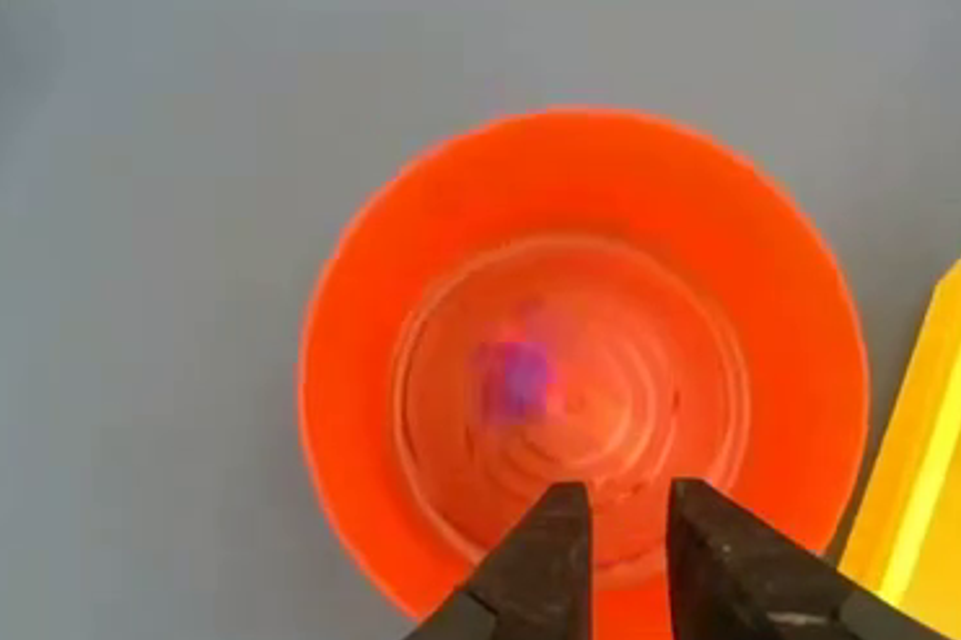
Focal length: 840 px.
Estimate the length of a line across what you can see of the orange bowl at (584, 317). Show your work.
Physical size ≈ 11.8 cm
Opposite edges: (355, 554), (799, 213)
Apparent size = √((799 − 355)² + (554 − 213)²) = 560 px
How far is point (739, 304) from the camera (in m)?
0.208
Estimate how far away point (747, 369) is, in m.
0.213
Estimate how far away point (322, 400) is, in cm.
17.7
